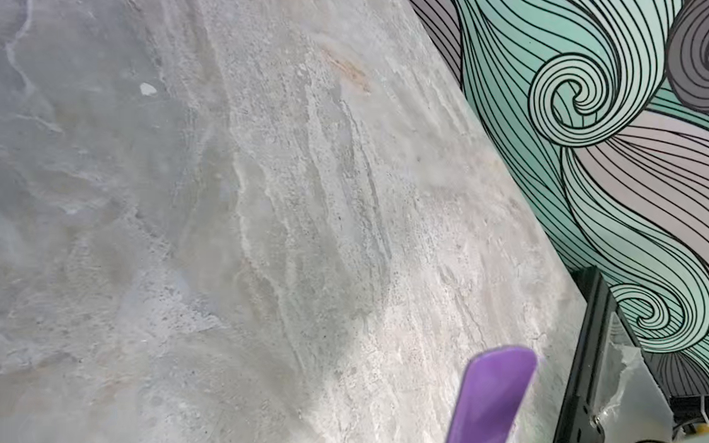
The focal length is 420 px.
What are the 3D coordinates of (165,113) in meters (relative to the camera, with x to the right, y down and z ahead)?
(-0.109, -0.058, 0.276)

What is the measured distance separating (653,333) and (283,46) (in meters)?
0.64

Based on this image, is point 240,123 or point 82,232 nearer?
point 82,232

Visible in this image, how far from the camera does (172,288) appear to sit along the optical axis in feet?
0.80

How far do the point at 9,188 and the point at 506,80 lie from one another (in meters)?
0.49

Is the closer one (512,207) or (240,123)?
(240,123)

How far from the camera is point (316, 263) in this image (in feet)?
0.99

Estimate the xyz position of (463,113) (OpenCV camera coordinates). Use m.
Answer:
(0.125, -0.113, 0.478)

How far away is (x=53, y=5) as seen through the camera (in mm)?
262

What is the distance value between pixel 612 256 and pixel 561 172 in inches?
5.72

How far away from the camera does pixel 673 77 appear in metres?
0.43

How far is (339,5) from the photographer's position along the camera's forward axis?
40.4cm

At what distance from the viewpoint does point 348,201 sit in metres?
0.34

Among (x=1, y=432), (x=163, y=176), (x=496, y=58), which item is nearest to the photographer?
(x=1, y=432)

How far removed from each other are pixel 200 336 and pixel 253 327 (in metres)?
0.03

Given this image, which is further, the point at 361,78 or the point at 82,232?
the point at 361,78

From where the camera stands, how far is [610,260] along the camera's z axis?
0.57m

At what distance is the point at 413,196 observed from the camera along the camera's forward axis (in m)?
0.39

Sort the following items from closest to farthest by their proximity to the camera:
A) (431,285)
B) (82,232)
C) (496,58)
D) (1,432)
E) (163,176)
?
(1,432) → (82,232) → (163,176) → (431,285) → (496,58)

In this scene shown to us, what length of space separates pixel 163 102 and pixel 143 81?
0.046 ft

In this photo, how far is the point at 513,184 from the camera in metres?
0.51

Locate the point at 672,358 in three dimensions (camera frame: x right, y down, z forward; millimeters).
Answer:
(507, 204, 595)

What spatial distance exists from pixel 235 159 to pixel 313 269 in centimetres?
8.3
